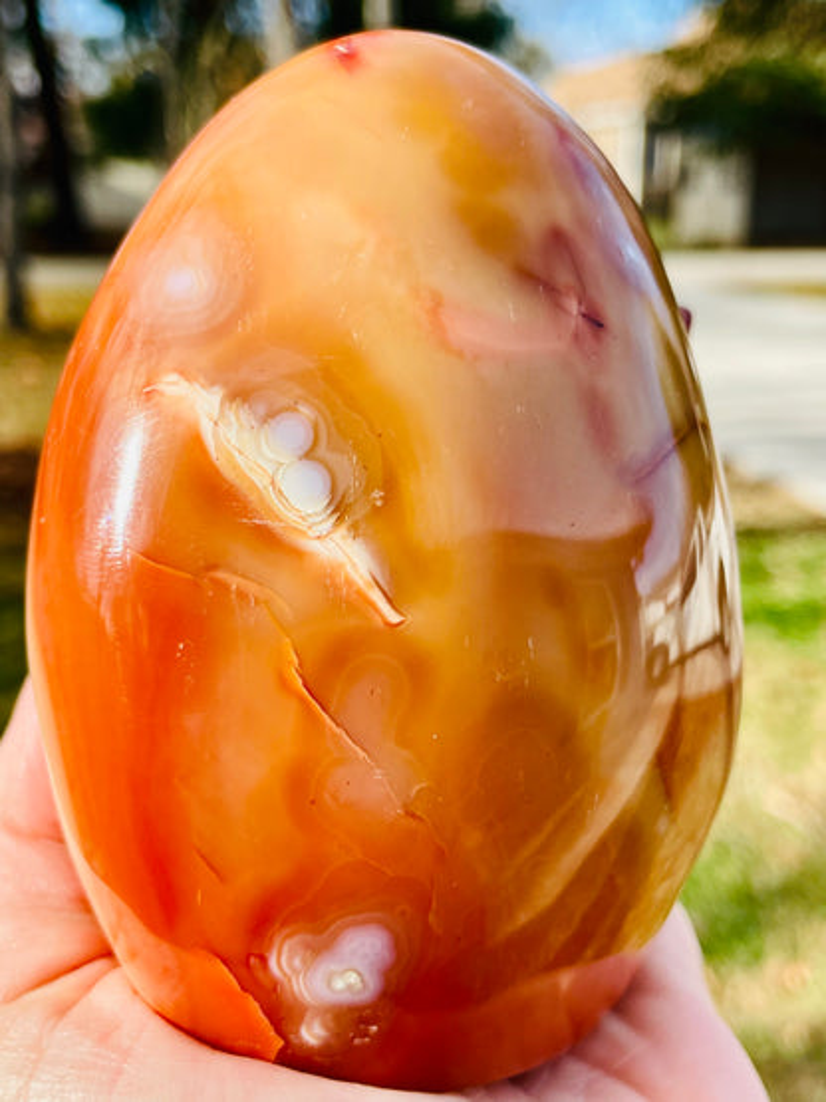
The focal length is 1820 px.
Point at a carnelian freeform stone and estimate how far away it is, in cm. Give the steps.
Pixel: (388, 580)
Opposite edges: (380, 1081), (388, 32)
Apparent span = √((388 − 380)² + (1081 − 32)²) = 1049 px
True span ≈ 12.3 cm
Distance from the camera = focal length × true span ÷ apparent span = 1820 × 12.3 ÷ 1049 = 21.3 cm
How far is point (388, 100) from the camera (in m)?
0.214
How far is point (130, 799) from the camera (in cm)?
21.3
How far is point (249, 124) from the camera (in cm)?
21.5
